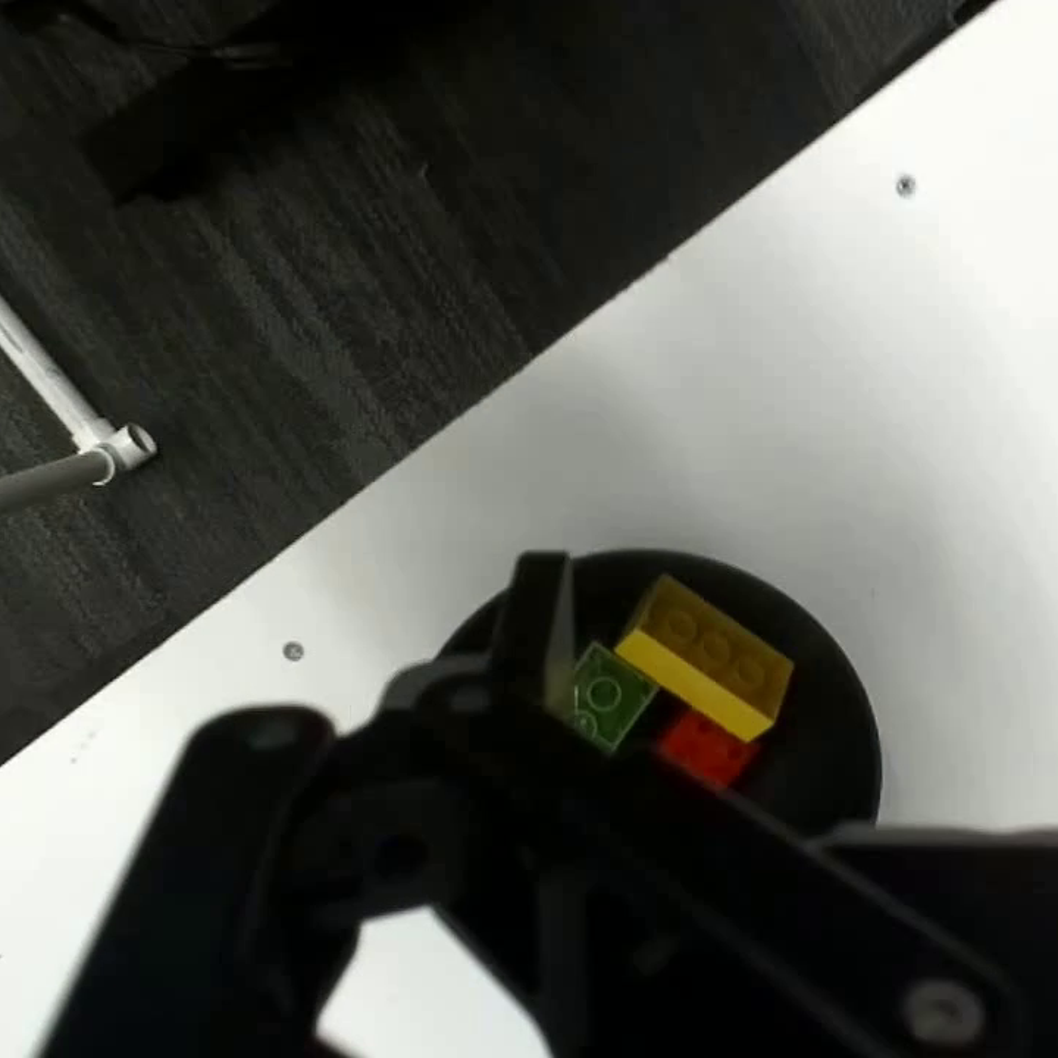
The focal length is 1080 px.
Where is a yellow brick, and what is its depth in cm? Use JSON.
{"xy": [706, 659], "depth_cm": 38.3}
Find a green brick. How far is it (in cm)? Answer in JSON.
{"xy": [614, 692], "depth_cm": 41.6}
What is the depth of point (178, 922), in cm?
8.3
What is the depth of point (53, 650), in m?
1.212
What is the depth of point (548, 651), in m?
0.128
